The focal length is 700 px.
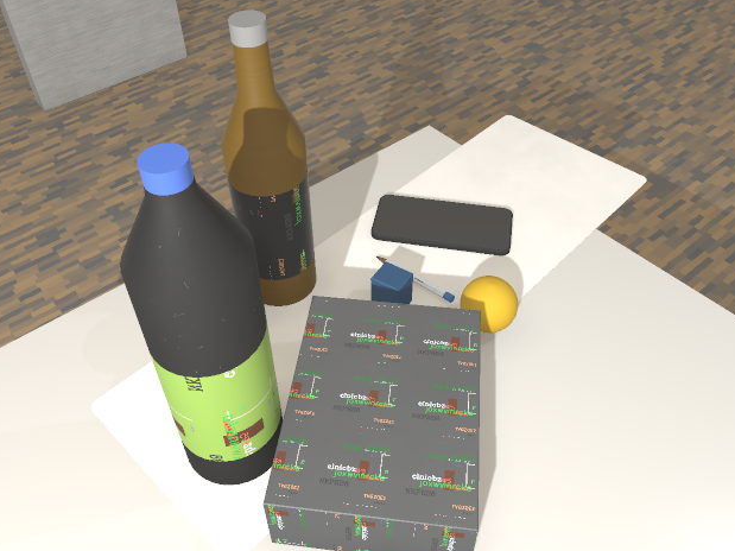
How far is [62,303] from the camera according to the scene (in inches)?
61.76

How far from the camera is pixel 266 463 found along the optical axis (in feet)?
1.979

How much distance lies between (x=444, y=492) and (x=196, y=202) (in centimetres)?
27.8

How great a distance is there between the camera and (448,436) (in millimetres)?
557

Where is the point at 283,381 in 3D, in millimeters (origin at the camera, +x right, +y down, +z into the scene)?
(-81, 101, 675)

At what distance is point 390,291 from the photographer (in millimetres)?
705

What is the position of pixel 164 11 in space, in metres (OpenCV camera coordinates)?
(-0.636, -0.828, 2.171)

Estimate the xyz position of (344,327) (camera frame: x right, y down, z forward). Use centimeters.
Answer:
(-2.0, 4.6, 63.4)

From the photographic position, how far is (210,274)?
1.426 ft

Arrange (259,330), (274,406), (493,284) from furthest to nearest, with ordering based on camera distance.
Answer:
(493,284) > (274,406) > (259,330)

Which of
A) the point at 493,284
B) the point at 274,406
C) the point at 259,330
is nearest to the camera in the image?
the point at 259,330

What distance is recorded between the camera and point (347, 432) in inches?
22.04

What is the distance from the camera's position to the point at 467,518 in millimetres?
512

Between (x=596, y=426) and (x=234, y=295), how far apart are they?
1.208ft

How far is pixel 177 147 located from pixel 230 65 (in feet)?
6.543

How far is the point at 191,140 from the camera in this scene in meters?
1.995

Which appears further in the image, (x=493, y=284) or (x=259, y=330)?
(x=493, y=284)

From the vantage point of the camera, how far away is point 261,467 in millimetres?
601

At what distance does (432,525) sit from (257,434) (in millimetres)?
155

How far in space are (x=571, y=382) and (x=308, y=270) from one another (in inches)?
11.06

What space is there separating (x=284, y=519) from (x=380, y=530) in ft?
0.238
